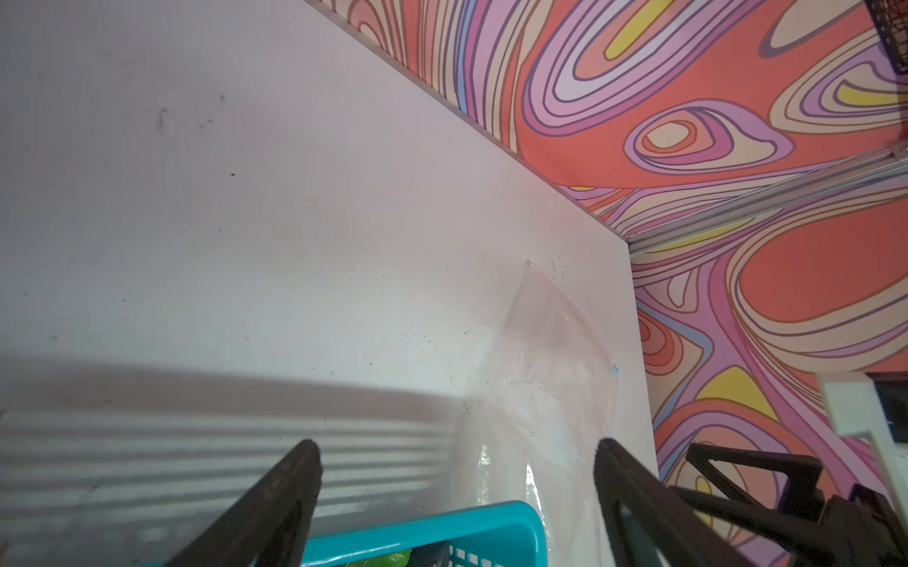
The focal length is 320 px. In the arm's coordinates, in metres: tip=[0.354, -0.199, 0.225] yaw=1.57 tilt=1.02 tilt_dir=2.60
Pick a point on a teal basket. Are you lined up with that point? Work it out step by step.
Teal basket: at (480, 544)
Where the gripper would land if it went straight down: (280, 427)
Error right in the image ≈ 0.143 m
Error up in the image ≈ -0.084 m
Image right, in the arm's axes = (cos(yaw), sin(yaw)) = (cos(1.57), sin(1.57)) = (0.001, 1.000)
Image up, in the arm's axes = (-sin(yaw), cos(yaw)) = (-1.000, 0.001)
Move = error right * image right + error up * image up = 0.143 * (0.001, 1.000) + (-0.084) * (-1.000, 0.001) = (0.084, 0.143) m
Goal = tip + move = (0.354, -0.199) + (0.084, 0.143) = (0.438, -0.056) m
Length of the move = sqrt(0.084^2 + 0.143^2) = 0.166 m
Lined up (within 0.02 m)? 0.166 >= 0.02, so no
